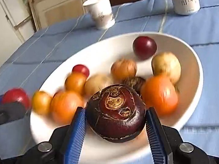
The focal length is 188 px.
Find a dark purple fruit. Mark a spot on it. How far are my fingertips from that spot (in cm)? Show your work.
Where the fingertips would meet: pixel (118, 116), depth ≈ 12.9 cm
Dark purple fruit: pixel (116, 113), depth ≈ 11.2 cm
Forward = object depth - fingertip depth = 11.2 - 12.9 = -1.7 cm
Right of the fingertips ≈ -0.1 cm
Down from the fingertips ≈ -0.7 cm
Total distance = √(forward² + right² + down²) = √((-1.7)² + (-0.1)² + (-0.7)²) = 1.8 cm
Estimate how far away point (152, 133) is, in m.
0.102
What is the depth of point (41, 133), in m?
0.228
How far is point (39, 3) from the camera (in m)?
1.478
